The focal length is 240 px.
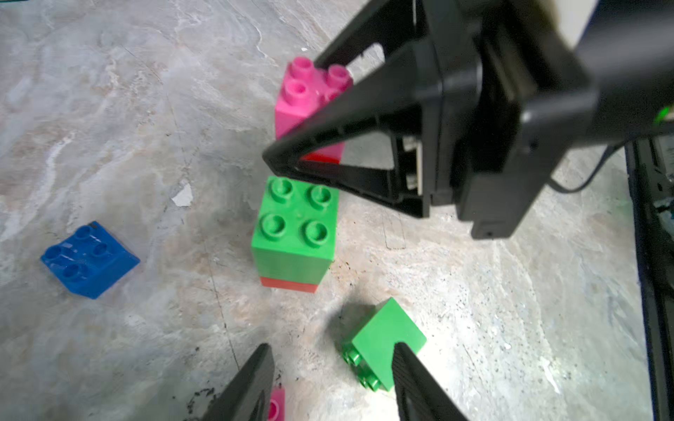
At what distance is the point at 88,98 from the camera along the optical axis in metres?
0.223

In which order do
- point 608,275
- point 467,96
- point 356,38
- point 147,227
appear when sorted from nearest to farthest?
point 467,96 → point 356,38 → point 147,227 → point 608,275

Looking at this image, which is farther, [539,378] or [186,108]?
[186,108]

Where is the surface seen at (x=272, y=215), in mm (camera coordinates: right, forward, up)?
(-24, 93, 0)

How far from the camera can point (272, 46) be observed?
307 millimetres

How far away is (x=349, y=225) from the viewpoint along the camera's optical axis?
20.8 centimetres

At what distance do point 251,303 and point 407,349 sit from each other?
0.386 ft

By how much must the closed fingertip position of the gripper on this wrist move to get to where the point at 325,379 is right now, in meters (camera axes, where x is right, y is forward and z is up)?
(-0.005, 0.058, -0.050)

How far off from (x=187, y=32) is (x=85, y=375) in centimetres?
33.7

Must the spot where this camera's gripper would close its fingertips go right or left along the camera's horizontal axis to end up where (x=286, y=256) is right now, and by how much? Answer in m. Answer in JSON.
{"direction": "left", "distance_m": 0.019}

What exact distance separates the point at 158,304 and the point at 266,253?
0.377ft

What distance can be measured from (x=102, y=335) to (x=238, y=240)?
0.093m

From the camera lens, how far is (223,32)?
0.303 meters

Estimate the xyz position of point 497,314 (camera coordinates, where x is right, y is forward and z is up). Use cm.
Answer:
(13.7, 19.5, -7.7)

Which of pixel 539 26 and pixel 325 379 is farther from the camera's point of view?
pixel 325 379

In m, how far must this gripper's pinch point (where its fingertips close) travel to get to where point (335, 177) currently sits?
0.070

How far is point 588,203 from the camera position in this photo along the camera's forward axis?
0.278 meters

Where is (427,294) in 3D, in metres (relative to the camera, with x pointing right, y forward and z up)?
(0.077, 0.192, -0.061)

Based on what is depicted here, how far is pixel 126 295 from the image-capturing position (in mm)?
155

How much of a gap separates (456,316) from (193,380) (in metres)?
0.189

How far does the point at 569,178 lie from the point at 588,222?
0.059 meters

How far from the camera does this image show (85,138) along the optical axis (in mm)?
203

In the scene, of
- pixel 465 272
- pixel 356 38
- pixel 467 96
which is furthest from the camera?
pixel 465 272

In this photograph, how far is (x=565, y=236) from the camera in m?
0.248

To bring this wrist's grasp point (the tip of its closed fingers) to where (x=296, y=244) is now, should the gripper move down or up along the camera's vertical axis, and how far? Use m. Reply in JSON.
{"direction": "up", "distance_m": 0.040}

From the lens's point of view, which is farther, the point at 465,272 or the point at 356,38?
the point at 465,272

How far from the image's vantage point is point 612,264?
0.792 ft
